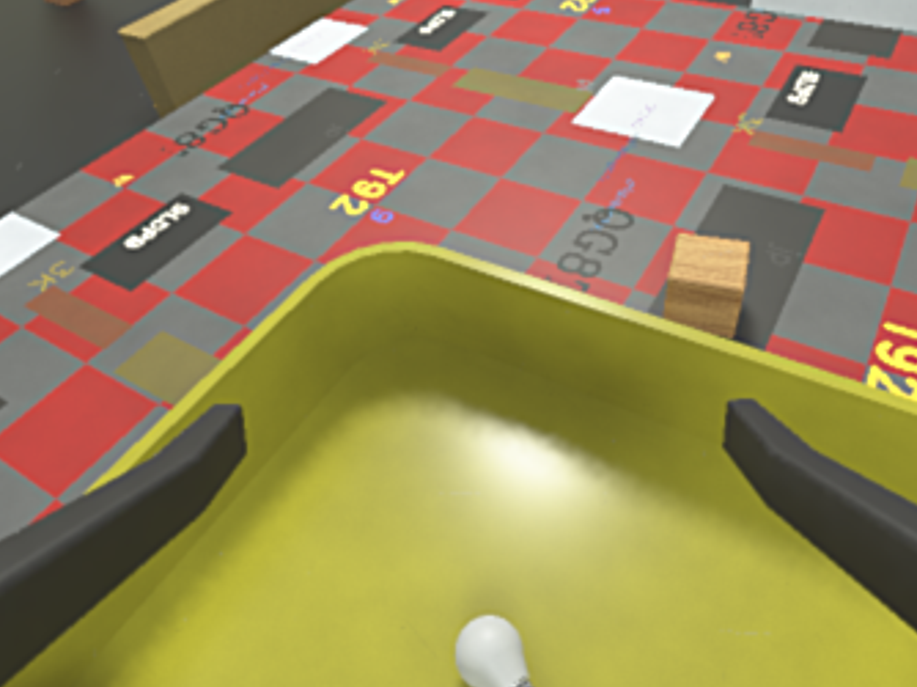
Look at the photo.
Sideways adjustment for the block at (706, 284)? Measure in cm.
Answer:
9.8 cm right
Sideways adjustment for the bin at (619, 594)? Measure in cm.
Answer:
4.6 cm right
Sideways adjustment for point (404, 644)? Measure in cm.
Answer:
2.9 cm left
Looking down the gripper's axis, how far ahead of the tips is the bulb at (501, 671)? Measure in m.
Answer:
0.052 m
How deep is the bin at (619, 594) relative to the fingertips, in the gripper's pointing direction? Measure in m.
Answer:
0.085 m
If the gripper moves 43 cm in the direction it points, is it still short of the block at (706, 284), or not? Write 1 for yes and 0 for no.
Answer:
0
